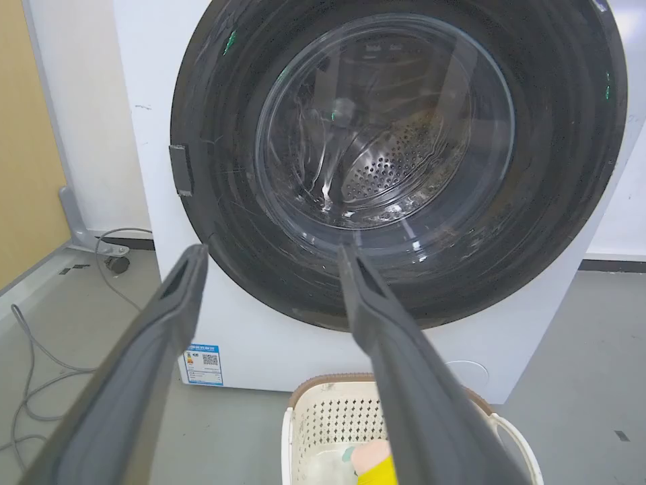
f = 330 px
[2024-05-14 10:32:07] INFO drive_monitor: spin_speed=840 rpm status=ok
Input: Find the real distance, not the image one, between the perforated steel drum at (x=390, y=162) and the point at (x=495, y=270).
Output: 0.192 m.
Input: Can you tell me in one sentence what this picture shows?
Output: A gripper's two grey fingers reach toward a white front-loading washing machine with a big dark round door, with a pale laundry basket on the grey floor in front of it.
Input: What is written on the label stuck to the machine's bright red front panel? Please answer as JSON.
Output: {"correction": "The front panel is white, not red.", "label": "There is a blue and white sticker near the bottom left, but its text is too small to read."}
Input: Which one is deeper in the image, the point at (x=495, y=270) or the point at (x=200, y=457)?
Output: The point at (x=200, y=457).
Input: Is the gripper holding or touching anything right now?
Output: No, its fingers are open with nothing between them.
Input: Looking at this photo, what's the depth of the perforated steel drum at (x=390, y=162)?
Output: 0.460 m.
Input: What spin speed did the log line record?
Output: 840 rpm
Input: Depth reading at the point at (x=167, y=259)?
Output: 0.471 m.
